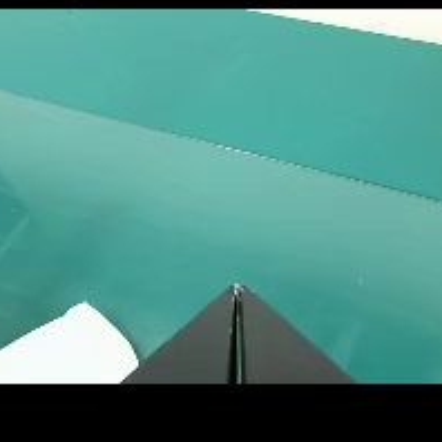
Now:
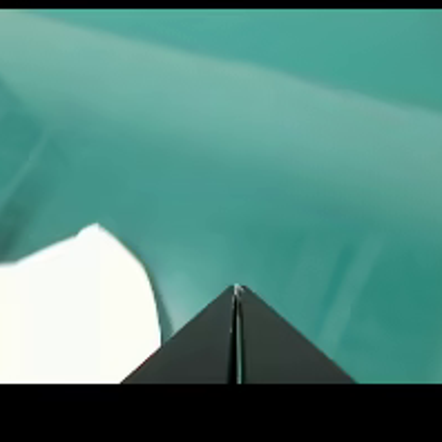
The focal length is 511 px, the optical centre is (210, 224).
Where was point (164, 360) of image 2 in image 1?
on the gripper
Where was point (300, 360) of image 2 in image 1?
on the gripper
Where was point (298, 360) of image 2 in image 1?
on the gripper
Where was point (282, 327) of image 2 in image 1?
on the gripper
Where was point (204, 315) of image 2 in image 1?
on the gripper
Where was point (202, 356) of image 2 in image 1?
on the gripper
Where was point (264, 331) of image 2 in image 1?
on the gripper
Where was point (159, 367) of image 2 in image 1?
on the gripper
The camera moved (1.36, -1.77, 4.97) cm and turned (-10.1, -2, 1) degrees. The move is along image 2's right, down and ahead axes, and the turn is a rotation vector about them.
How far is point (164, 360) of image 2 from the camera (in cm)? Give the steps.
Same point in image 1: it moves with the camera, so can't triangulate
Depth by eye ≈ 11.3 cm
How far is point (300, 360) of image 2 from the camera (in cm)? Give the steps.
Same point in image 1: it moves with the camera, so can't triangulate
Depth by eye ≈ 11.1 cm
